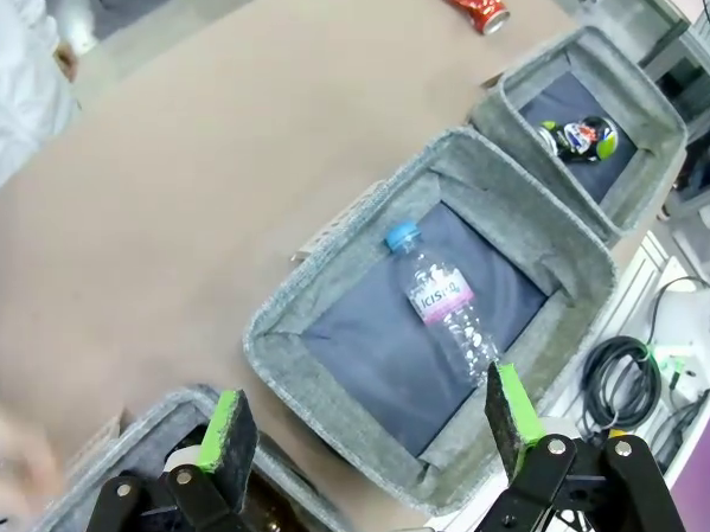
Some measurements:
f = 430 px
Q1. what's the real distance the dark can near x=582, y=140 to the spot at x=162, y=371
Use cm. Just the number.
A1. 53.3

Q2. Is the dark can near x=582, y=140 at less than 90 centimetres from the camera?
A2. yes

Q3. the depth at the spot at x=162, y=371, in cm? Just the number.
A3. 37.2

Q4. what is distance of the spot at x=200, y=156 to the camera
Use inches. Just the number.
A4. 16.9

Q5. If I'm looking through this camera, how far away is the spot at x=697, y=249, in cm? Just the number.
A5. 148.8

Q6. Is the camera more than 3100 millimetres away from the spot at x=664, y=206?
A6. no

